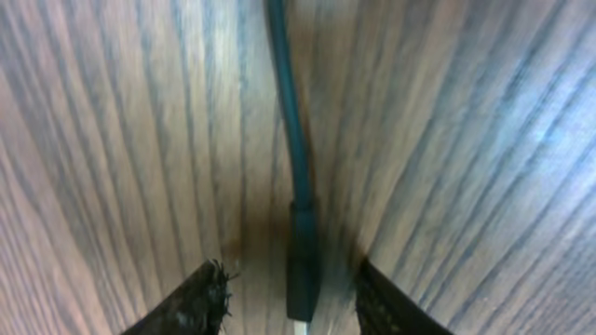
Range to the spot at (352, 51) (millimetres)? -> 71 millimetres.
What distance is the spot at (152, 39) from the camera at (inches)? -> 3.1 inches.
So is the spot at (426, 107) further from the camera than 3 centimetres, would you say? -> Yes.
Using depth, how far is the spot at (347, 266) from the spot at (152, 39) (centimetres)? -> 8.7 centimetres.
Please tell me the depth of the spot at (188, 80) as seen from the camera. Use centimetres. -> 8.1 centimetres.
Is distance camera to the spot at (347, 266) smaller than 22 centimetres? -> Yes.
